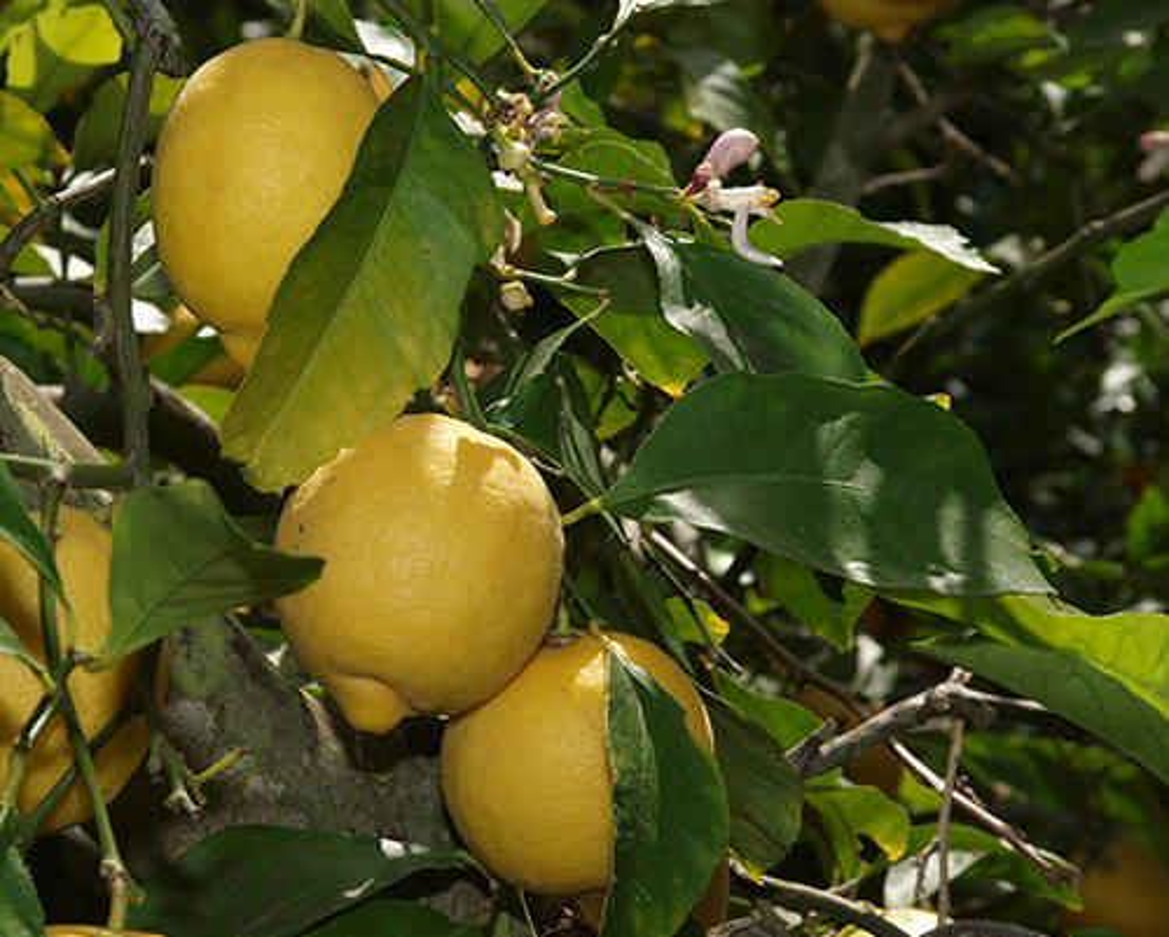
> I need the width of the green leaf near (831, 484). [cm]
4.6 cm
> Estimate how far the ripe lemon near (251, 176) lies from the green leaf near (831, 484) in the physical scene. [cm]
My estimate is 16.3 cm.
